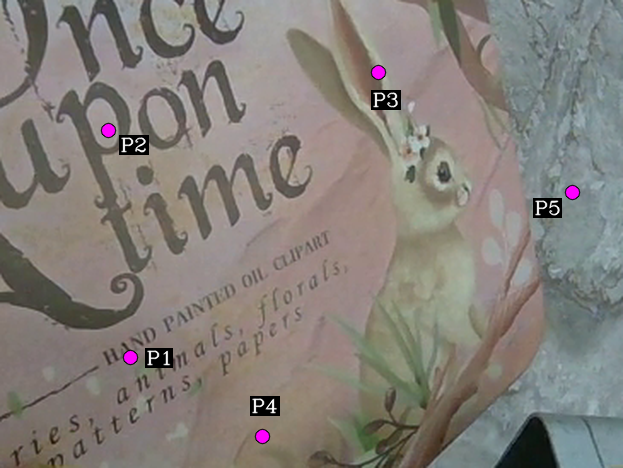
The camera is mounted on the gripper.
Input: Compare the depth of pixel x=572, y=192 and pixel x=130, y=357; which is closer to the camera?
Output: Pixel x=130, y=357.
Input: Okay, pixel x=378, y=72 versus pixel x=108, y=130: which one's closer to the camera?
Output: Pixel x=108, y=130.
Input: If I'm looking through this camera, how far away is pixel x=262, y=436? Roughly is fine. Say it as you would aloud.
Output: Eleven centimetres.
